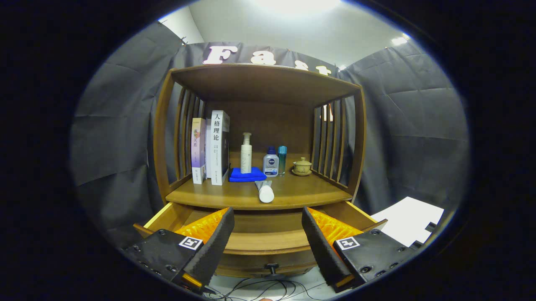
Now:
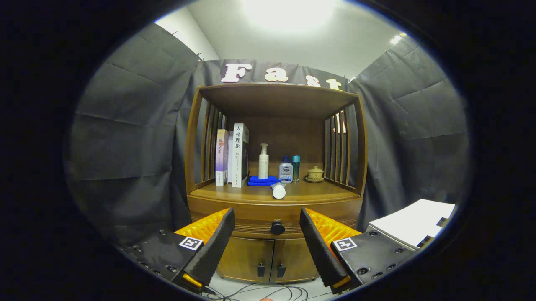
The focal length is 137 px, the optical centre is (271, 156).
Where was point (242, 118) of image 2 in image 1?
[223, 104]
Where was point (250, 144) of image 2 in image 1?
[231, 132]
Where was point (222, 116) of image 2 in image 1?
[199, 101]
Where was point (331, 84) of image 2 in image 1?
[321, 71]
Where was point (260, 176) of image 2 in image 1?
[243, 170]
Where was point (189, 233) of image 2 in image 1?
on the gripper
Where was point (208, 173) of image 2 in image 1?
[184, 168]
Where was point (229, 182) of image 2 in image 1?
[208, 178]
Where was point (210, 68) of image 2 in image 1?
[192, 51]
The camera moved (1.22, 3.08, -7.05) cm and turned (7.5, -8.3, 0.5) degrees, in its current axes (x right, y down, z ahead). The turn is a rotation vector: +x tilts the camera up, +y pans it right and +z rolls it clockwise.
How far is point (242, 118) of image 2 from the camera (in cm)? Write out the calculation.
In image 1: (223, 104)
Lens distortion: too large to triangulate
Depth ≈ 71.7 cm
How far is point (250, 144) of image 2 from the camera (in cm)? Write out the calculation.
In image 1: (231, 132)
Lens distortion: small
With the camera's turn undone = (231, 132) rotated by (-7.5, 8.3, -0.5) degrees = (252, 151)
Shift in y = 151 - 144 = 7 px, too small to triangulate
Depth ≈ 71.3 cm
